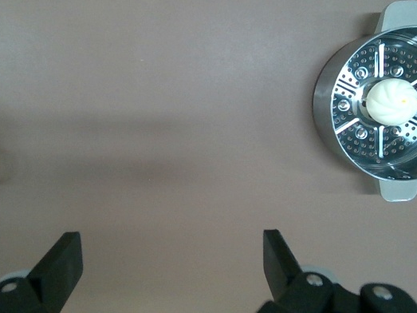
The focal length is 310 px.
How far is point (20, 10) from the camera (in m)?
0.528
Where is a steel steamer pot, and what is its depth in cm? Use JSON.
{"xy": [353, 125], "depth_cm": 54.2}
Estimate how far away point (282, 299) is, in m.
0.093
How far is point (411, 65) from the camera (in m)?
0.521
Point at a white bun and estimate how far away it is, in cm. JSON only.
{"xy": [391, 99], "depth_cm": 49.1}
